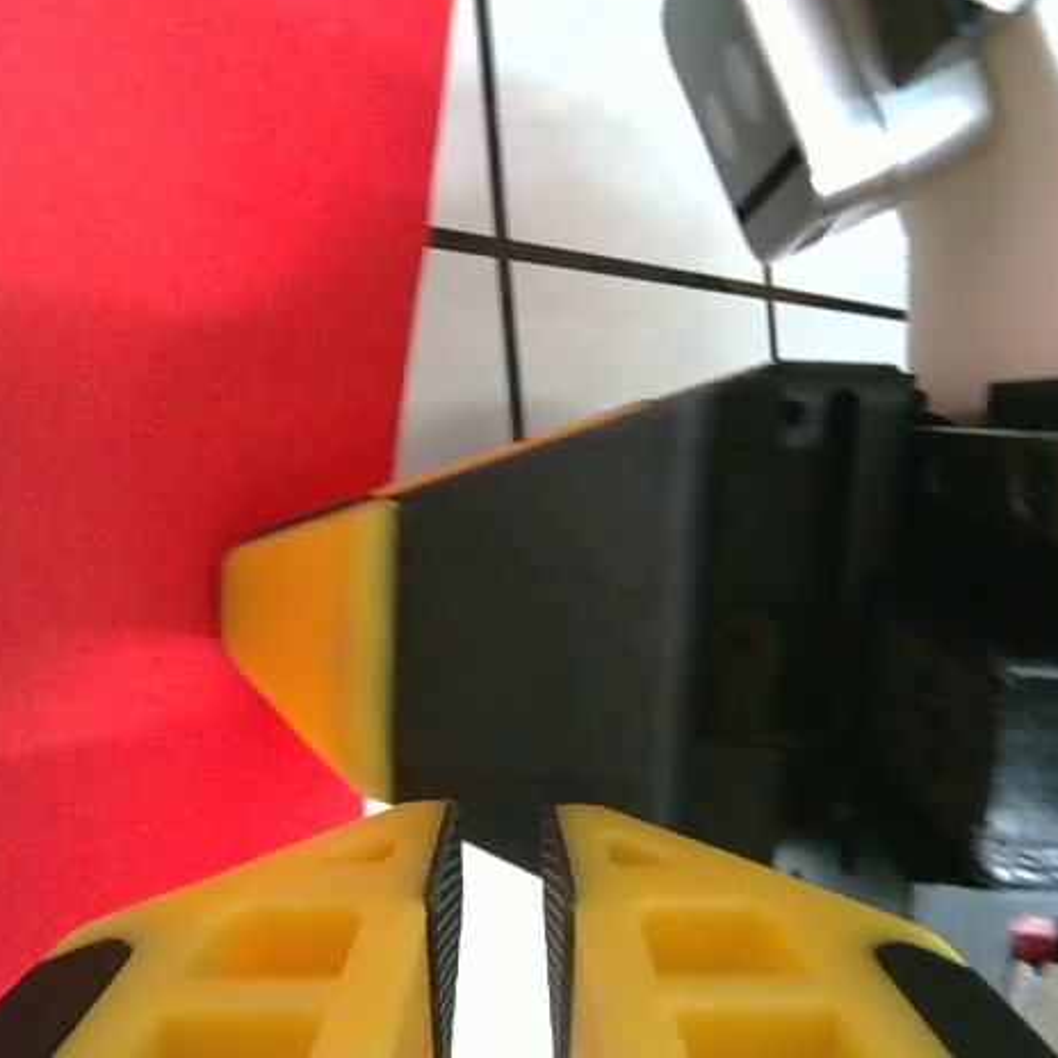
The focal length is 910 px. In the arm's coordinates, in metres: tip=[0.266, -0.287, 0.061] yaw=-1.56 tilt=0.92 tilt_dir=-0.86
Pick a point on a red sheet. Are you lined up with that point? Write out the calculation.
Red sheet: at (62, 420)
Going straight down, the gripper lands at: (467, 834)
Error right in the image: about -0.026 m
Error up in the image: about 0.048 m
Image right, in the arm's axes = (cos(yaw), sin(yaw)) = (cos(-1.56), sin(-1.56)) = (0.011, -1.000)
Image up, in the arm's axes = (-sin(yaw), cos(yaw)) = (1.000, 0.011)
Move = error right * image right + error up * image up = -0.026 * (0.011, -1.000) + 0.048 * (1.000, 0.011) = (0.048, 0.027) m
Target = tip + move = (0.266, -0.287) + (0.048, 0.027) = (0.314, -0.260) m
Length of the move = sqrt(0.048^2 + 0.027^2) = 0.055 m
Lined up (within 0.02 m)? 0.055 >= 0.02, so no
